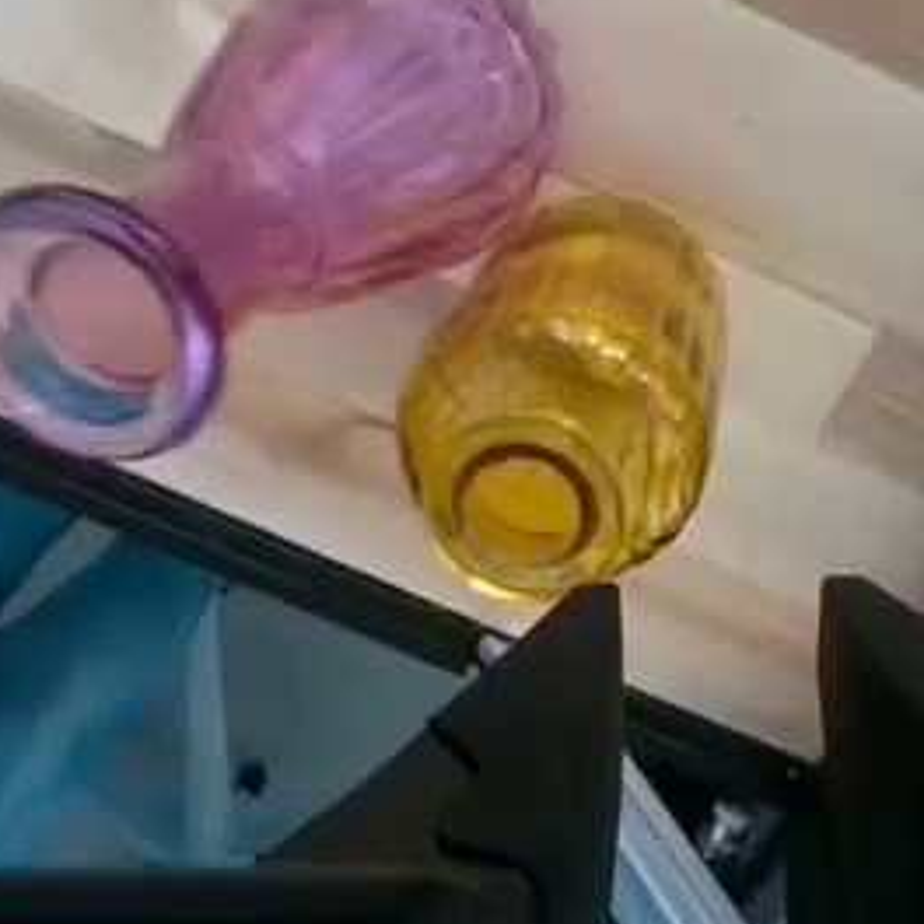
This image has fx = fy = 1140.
| the yellow vase seen at [561, 411] width estimate | 6.0 centimeters |
| the yellow vase seen at [561, 411] z-depth | 19.7 centimeters |
| the pink bulb vase seen at [285, 169] depth | 17.5 centimeters |
| line length the yellow vase seen at [561, 411] to the pink bulb vase seen at [285, 169] | 6.0 centimeters |
